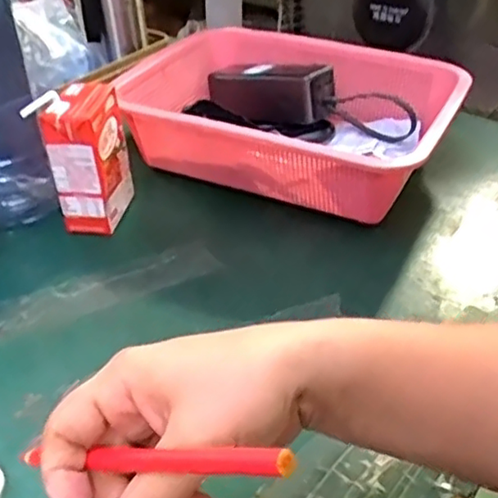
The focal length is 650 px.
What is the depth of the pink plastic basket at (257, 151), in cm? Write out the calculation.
Edges: (123, 73), (431, 154)
Real size ≈ 30.8 cm
Size in pixels = sqrt((431 - 123)^2 + (154 - 73)^2) = 318 px
Depth = focal length * real size / size in pixels = 650 * 30.8 / 318 = 63.0 cm
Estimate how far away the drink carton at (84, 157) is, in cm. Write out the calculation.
Edges: (52, 90), (109, 234)
Real size ≈ 12.9 cm
Size in pixels = sqrt((109 - 52)^2 + (234 - 90)^2) = 155 px
Depth = focal length * real size / size in pixels = 650 * 12.9 / 155 = 54.1 cm
